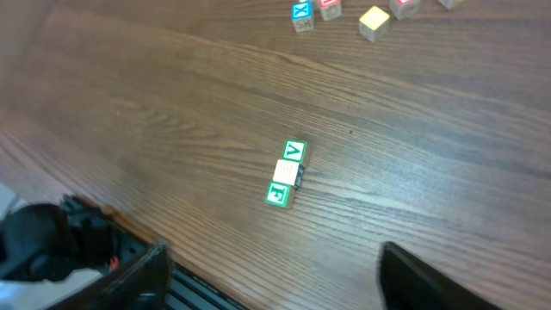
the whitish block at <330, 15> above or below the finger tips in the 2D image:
Above.
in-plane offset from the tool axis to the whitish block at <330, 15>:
8.7 centimetres right, 8.7 centimetres up.
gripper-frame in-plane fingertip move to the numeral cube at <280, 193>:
0.8 centimetres right, 12.8 centimetres down.
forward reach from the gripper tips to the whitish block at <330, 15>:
41.9 centimetres.
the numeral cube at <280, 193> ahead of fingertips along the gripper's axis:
24.0 centimetres.
